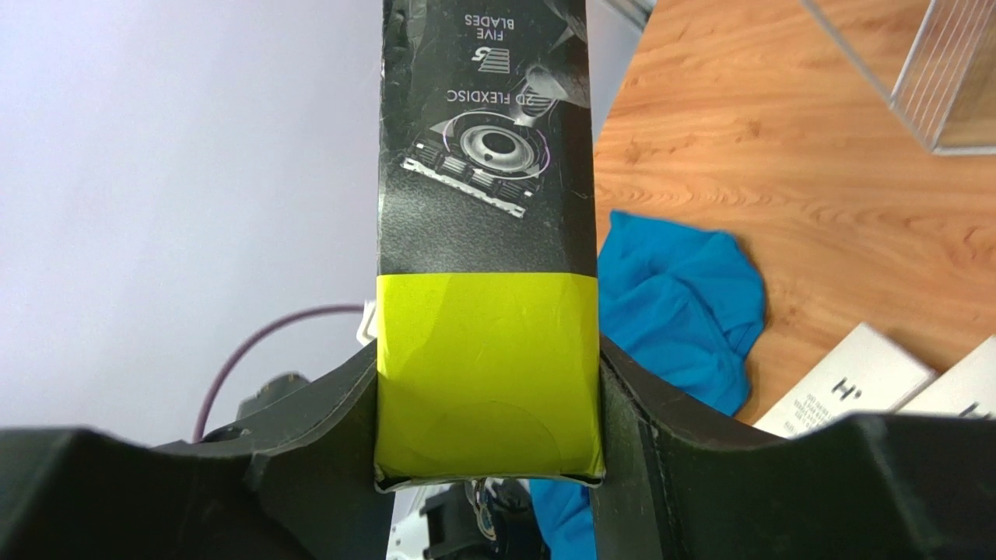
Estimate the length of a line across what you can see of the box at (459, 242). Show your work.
True span ≈ 4.8 cm
Edges: (379, 244), (595, 239)
Span in pixels = √((595 − 379)² + (244 − 239)²) = 216 px
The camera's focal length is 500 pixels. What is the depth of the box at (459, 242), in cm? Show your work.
Depth = focal length × true span ÷ span in pixels = 500 × 4.8 ÷ 216 = 11.1 cm
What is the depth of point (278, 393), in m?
0.376
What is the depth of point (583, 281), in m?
0.111
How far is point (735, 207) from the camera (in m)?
0.537
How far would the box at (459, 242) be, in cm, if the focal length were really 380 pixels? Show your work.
Depth = focal length × true span ÷ span in pixels = 380 × 4.8 ÷ 216 = 8.4 cm
